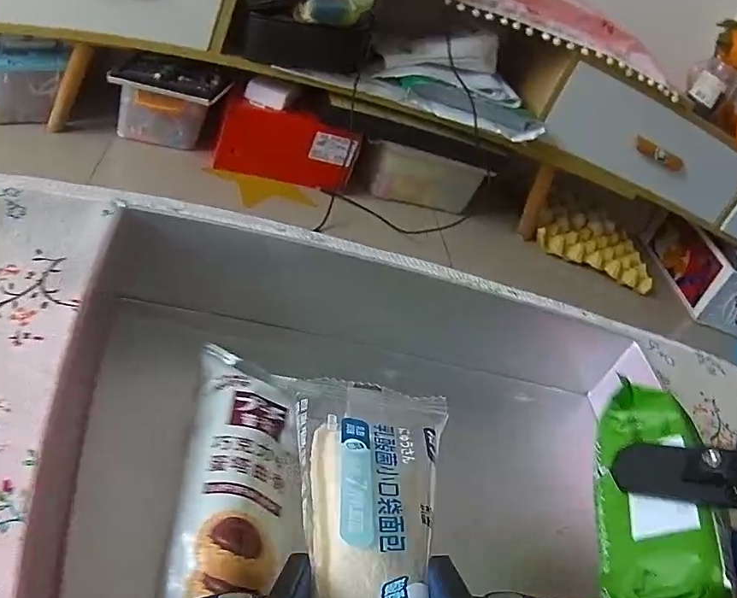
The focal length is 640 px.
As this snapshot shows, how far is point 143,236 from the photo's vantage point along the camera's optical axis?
22.8cm

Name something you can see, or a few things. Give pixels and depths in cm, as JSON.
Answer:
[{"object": "white bread packet", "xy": [368, 516], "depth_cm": 13.8}, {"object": "brown-print pastry packet", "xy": [232, 490], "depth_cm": 16.4}]

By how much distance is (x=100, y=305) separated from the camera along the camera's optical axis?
0.199m

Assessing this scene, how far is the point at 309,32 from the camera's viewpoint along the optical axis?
87.3cm

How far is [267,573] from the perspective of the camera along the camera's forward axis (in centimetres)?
15.1

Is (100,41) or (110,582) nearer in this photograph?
(110,582)

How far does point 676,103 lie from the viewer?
99.9cm

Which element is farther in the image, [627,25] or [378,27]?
[627,25]

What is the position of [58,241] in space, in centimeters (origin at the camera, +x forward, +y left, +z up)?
(26.2, 13.8, 3.1)

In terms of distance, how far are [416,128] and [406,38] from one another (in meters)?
0.153

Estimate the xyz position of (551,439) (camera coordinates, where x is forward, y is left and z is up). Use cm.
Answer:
(28.3, -8.6, -6.4)

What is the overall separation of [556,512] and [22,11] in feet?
3.190

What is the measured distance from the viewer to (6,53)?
2.846 feet

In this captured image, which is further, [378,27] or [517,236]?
[517,236]

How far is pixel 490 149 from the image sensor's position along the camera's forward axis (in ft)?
3.451

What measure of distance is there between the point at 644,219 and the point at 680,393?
1226 mm

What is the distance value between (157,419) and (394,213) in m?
0.912

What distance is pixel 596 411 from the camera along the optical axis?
310 mm
